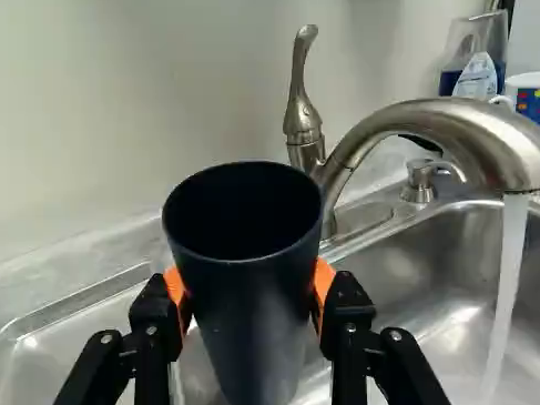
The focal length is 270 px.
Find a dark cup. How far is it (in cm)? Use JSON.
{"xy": [242, 223], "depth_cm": 18.2}
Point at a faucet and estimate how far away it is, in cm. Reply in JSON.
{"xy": [500, 151], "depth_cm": 15.6}
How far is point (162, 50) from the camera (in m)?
0.33
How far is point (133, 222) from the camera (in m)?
0.39
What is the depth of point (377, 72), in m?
0.45
